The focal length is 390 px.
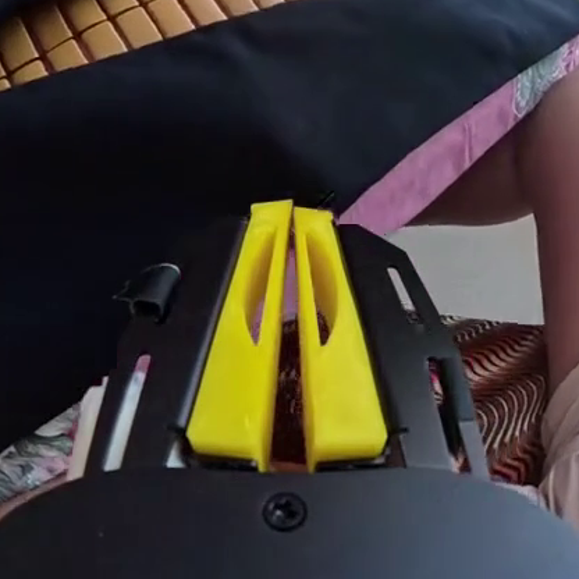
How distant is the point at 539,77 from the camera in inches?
12.85

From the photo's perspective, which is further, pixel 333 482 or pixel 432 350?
pixel 432 350

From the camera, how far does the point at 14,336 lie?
185mm

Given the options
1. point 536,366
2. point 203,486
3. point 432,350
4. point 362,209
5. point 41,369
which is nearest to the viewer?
point 203,486

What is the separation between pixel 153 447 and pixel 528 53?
0.375m

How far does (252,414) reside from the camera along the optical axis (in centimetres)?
7.1

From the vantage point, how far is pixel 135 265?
0.202 meters

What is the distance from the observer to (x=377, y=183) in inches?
10.16

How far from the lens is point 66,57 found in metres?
0.186

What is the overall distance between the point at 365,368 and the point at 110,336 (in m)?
0.168

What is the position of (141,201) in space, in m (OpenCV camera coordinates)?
(-0.080, -0.045, 0.198)

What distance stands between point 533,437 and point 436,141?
0.936ft

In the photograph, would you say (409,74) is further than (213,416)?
Yes

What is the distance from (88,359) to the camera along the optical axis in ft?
0.658

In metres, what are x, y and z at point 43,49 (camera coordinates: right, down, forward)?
(-0.154, -0.137, 0.181)

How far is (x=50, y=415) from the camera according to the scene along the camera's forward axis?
201mm

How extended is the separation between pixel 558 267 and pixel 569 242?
0.088ft

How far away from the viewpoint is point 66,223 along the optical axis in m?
0.187

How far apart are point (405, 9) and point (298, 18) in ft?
0.290

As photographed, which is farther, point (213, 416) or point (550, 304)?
point (550, 304)

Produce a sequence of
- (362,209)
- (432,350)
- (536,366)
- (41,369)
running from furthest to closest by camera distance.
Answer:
(536,366), (362,209), (41,369), (432,350)

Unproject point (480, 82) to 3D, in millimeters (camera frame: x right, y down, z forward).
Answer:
(150, -154, 251)
